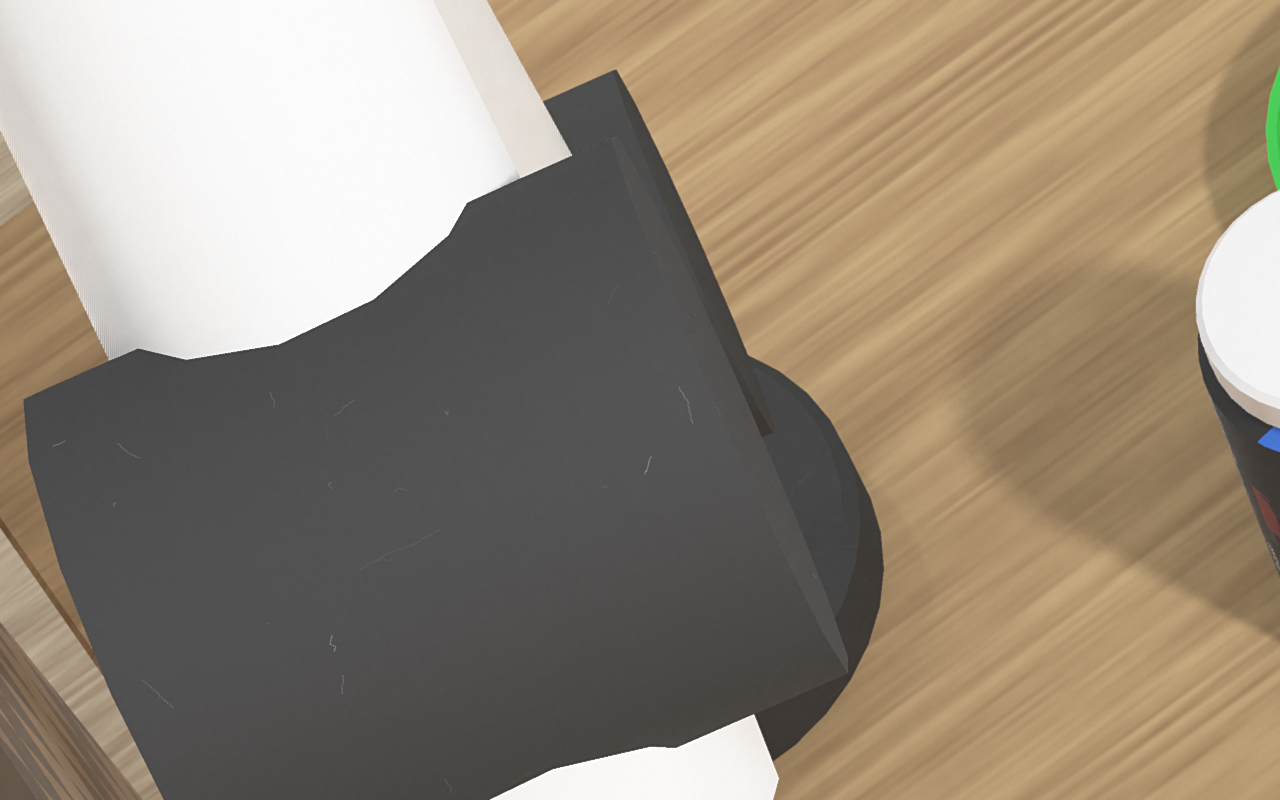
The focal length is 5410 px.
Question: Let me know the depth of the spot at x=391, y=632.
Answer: Around 0.93 m.

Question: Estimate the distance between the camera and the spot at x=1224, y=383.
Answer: 1.37 m from the camera.

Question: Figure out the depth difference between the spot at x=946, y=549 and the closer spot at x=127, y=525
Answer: About 0.61 m.

